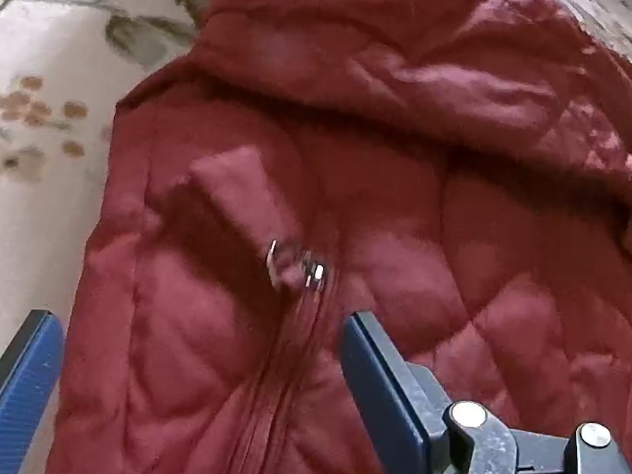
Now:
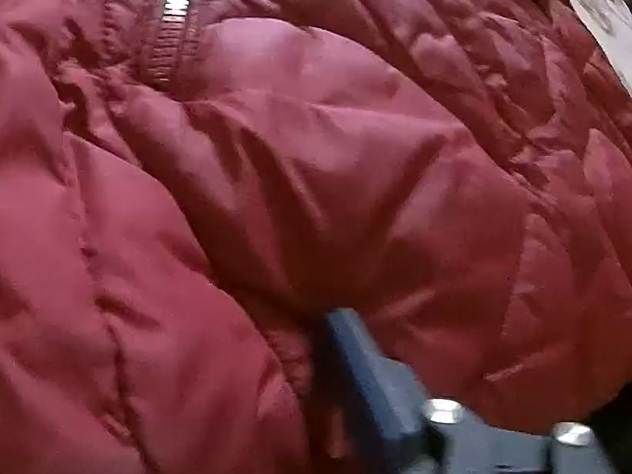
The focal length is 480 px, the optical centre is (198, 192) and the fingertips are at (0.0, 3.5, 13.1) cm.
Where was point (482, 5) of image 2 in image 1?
[578, 353]
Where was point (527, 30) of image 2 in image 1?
[620, 360]
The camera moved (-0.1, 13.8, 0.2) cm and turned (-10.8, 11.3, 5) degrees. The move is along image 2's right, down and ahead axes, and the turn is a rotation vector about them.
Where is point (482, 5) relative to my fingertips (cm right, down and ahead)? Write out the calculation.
In image 1: (578, 353)
Lens distortion: too large to triangulate
Depth: about 22.9 cm
Right of the camera: about 16.6 cm
Down from the camera: about -10.9 cm
From the fingertips = (right, down, depth) - fingertips = (16.6, -10.9, 22.9) - (0.0, 3.5, 13.1) = (16.6, -14.4, 9.8) cm
Between the fingers? no
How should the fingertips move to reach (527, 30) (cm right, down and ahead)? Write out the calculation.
In image 1: (620, 360)
Lens distortion: too large to triangulate
Depth: about 23.6 cm
Right of the camera: about 20.6 cm
Down from the camera: about -10.1 cm
From the fingertips = (right, down, depth) - fingertips = (20.6, -10.1, 23.6) - (0.0, 3.5, 13.1) = (20.6, -13.6, 10.5) cm
Between the fingers? no
